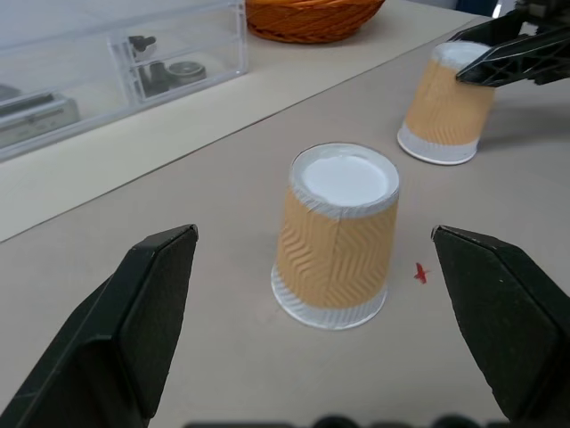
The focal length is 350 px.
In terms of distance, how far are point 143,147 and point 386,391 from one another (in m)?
0.29

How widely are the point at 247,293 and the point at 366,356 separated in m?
0.08

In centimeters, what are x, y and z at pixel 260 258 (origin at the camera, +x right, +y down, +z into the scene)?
(-1.6, 2.9, 23.5)

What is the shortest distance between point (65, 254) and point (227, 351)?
137 millimetres

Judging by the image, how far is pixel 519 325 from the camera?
0.07 metres

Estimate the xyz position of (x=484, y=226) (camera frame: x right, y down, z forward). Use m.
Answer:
(0.146, 0.009, 0.255)

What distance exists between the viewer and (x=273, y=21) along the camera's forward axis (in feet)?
1.67

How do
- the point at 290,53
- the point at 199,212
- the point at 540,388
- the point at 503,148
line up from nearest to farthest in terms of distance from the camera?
the point at 540,388 < the point at 199,212 < the point at 503,148 < the point at 290,53

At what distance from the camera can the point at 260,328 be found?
199 millimetres

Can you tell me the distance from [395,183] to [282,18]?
0.43 metres

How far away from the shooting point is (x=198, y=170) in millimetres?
305

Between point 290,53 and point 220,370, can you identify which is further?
point 290,53

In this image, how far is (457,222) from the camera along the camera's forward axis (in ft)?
0.85

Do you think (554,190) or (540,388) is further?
(554,190)

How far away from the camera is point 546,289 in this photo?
6.6cm

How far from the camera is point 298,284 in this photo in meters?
0.19

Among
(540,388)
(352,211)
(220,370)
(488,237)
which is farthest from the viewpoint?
(220,370)

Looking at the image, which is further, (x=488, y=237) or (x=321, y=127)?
(x=321, y=127)

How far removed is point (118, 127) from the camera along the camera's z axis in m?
0.36

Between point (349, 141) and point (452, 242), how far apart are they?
262 mm

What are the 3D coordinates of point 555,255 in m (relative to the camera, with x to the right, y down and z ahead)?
(0.183, 0.028, 0.235)

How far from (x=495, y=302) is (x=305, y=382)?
0.415ft

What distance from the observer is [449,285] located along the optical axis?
9.5 centimetres
